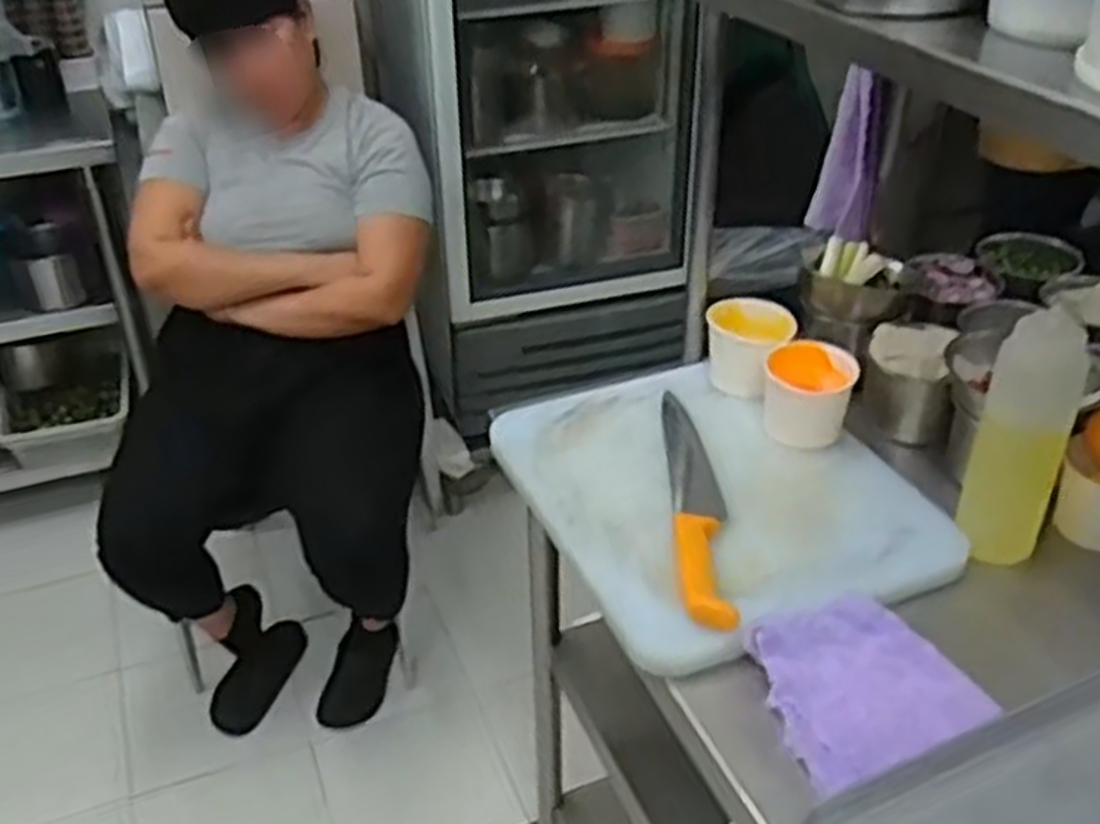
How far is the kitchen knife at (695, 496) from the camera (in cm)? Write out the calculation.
Edges: (685, 407), (712, 629)
Physical size parallel to the image plane: about 21.0 cm
Size in the image = sqrt((712 - 685)^2 + (629 - 407)^2) = 224 px
Focal length: about 1060 px
Distance = focal length * physical size / size in the image = 1060 * 21.0 / 224 = 99.4 cm
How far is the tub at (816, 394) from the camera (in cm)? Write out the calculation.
Edges: (810, 339), (810, 449)
Physical size parallel to the image plane: about 11.4 cm
Size in the image = 449 - 339 = 110 px
Distance = focal length * physical size / size in the image = 1060 * 11.4 / 110 = 109.9 cm
